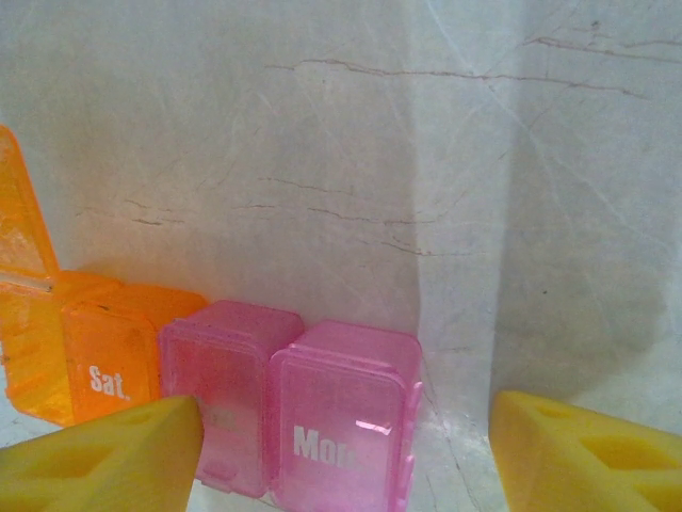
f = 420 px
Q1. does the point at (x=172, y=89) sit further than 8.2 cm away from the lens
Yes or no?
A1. Yes.

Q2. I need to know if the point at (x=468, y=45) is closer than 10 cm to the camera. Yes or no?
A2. Yes.

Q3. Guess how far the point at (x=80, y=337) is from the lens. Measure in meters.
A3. About 0.100 m.

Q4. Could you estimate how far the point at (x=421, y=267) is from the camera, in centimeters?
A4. About 9.2 cm.

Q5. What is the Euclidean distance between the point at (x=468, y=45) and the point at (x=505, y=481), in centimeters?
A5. About 8.8 cm.

